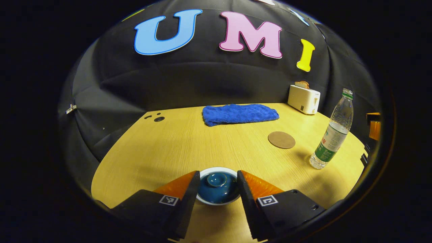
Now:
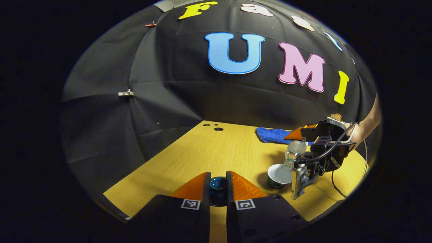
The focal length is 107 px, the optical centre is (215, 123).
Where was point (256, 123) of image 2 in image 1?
[206, 102]
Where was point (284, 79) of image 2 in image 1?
[227, 47]
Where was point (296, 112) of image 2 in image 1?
[249, 83]
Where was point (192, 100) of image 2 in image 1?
[128, 94]
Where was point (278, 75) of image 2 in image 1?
[219, 43]
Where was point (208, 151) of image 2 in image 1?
[141, 152]
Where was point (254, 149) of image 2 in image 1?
[195, 137]
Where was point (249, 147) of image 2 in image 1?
[190, 136]
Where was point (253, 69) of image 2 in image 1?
[186, 42]
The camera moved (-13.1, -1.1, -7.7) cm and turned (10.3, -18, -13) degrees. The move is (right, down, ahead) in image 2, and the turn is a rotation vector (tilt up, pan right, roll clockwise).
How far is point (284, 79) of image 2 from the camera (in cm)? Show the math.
Same point in image 1: (227, 47)
Lens distortion: too large to triangulate
Depth: about 47.0 cm
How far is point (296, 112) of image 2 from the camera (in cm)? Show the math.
Same point in image 1: (249, 83)
Lens distortion: too large to triangulate
Depth: about 54.1 cm
